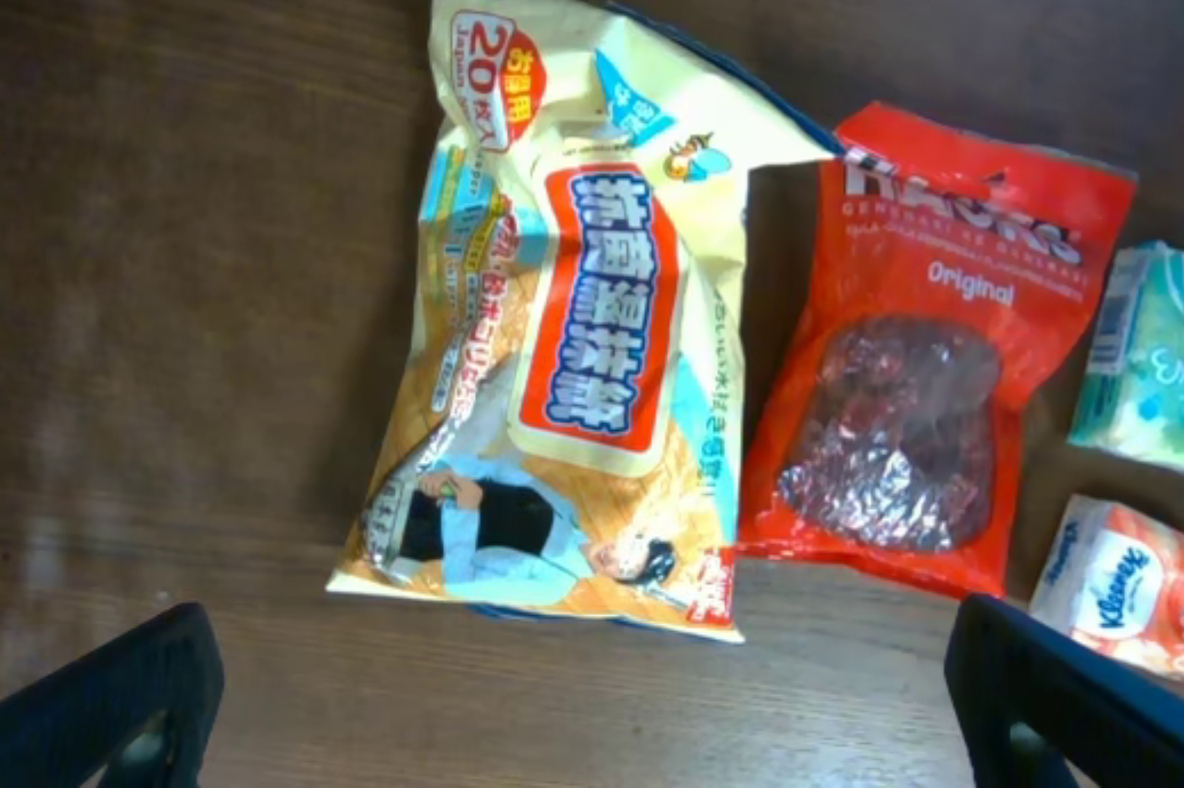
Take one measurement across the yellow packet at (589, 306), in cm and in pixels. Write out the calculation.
Real size: about 17.6 cm
Endpoints: (538, 612), (638, 22)
Size in the image = sqrt((638 - 538)^2 + (612 - 22)^2) = 598 px
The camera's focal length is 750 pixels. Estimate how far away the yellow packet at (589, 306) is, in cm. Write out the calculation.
Distance = focal length * real size / size in the image = 750 * 17.6 / 598 = 22.1 cm
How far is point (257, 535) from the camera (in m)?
0.258
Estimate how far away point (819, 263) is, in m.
0.245
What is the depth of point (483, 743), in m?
0.270
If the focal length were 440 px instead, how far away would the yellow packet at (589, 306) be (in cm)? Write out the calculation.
Distance = focal length * real size / size in the image = 440 * 17.6 / 598 = 12.9 cm
